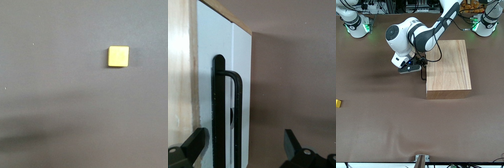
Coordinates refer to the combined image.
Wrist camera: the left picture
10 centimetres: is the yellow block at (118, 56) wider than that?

No.

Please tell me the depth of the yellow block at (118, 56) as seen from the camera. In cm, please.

Somewhere near 51.3 centimetres.

